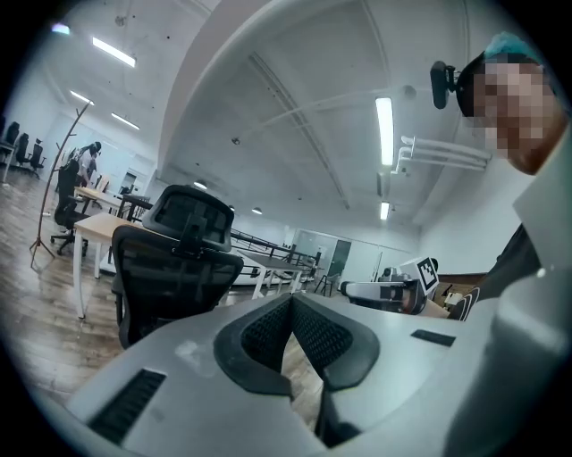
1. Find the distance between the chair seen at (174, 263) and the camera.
I'd estimate 392 mm.
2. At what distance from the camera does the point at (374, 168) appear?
2720 mm.
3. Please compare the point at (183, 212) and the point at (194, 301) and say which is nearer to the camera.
The closer one is the point at (183, 212).
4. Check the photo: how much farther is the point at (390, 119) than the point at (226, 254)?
Roughly 583 mm.
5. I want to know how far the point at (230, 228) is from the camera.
Close to 565 mm.
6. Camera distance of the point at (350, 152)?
The depth is 2583 mm.
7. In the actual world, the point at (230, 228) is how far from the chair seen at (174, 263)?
261 mm
